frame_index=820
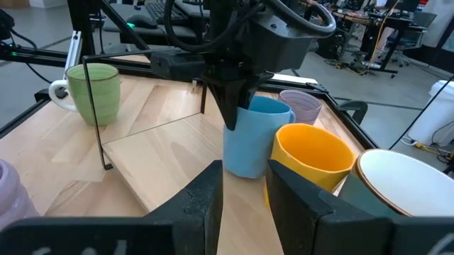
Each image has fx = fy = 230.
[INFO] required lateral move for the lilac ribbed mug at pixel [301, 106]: right
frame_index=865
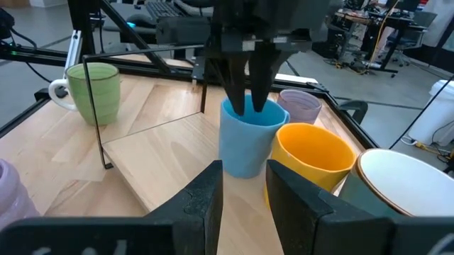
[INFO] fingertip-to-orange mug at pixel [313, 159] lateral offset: right 101 millimeters
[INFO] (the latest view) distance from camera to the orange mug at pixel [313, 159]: 295 millimeters
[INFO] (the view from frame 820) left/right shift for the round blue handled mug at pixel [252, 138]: right 22 millimeters
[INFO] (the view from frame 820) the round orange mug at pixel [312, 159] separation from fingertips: 213 millimeters
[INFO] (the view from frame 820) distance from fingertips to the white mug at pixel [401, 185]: 165 millimeters
